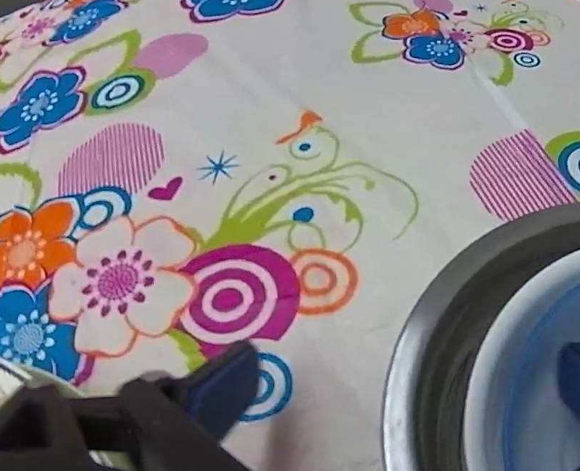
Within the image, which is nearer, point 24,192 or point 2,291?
point 2,291

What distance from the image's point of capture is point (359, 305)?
0.646ft

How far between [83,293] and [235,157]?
9.6 cm

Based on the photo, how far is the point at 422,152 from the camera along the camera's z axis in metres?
0.241

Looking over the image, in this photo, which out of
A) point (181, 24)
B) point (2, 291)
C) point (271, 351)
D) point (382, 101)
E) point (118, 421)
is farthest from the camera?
point (181, 24)

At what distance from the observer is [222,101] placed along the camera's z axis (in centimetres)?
28.7

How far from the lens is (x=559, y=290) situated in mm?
126

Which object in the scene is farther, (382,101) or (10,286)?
(382,101)

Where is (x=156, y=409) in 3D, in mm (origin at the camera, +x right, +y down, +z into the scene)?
(-25, 30, 90)

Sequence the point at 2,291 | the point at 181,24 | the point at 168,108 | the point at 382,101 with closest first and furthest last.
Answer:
the point at 2,291, the point at 382,101, the point at 168,108, the point at 181,24

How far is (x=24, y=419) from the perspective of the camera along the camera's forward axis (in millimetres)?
88

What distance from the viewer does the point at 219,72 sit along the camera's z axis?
30.7 centimetres

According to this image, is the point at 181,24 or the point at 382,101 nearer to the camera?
the point at 382,101

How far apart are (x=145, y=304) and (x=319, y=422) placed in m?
0.087

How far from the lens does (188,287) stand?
21.5 cm

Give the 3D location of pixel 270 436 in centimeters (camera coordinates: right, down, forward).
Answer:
(-0.9, 6.7, 17.2)

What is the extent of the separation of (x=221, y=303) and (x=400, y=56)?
177mm

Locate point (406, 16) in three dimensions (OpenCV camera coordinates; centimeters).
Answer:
(7.1, -14.2, 31.9)

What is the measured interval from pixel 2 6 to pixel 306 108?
146.7 centimetres

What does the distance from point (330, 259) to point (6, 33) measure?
15.50 inches

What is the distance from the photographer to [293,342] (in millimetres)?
192

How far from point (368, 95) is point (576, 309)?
0.177 metres

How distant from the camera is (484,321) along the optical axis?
0.138m
